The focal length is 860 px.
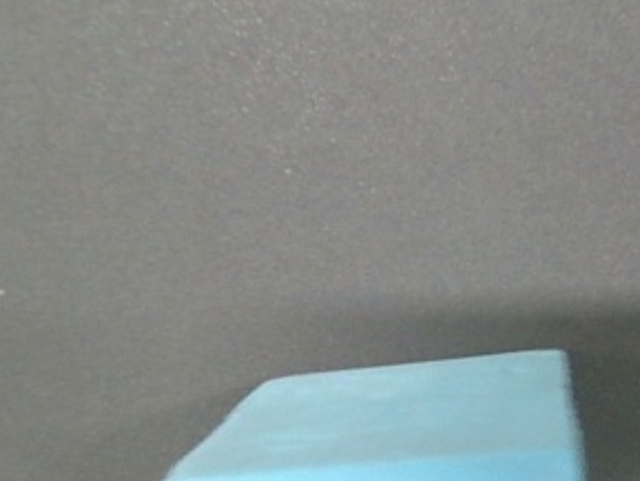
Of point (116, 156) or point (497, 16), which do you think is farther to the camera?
point (116, 156)

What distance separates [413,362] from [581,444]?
0.04 meters

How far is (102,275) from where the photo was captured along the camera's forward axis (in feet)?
0.62

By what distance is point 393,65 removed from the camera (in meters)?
0.17

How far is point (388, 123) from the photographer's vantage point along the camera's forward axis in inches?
6.80

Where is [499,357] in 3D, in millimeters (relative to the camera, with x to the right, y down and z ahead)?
(35, 23, 165)

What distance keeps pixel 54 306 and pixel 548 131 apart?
10.9 cm

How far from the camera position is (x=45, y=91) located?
189 millimetres

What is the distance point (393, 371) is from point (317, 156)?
0.150ft

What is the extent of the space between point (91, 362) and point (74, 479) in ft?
0.09

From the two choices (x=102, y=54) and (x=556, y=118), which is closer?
(x=556, y=118)

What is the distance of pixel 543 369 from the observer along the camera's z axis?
0.15m

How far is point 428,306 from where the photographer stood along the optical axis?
174 millimetres

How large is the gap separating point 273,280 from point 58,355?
0.05m

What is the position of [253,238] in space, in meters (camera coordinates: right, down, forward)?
(-0.013, 0.000, 0.181)

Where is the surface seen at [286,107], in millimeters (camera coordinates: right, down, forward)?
(-6, -27, 177)

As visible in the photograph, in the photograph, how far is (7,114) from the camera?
7.51 inches

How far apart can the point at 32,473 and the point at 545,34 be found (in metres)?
0.14

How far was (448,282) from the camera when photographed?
17.2 cm

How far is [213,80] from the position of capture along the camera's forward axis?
18.0 cm
